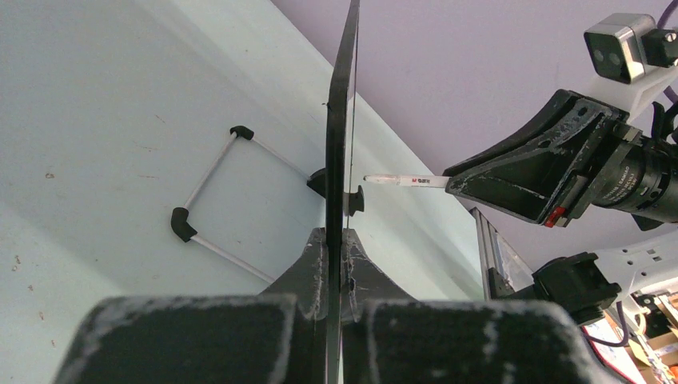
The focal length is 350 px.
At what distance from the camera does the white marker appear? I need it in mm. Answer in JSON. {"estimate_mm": 297}
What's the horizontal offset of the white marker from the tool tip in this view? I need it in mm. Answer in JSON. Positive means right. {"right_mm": 59}
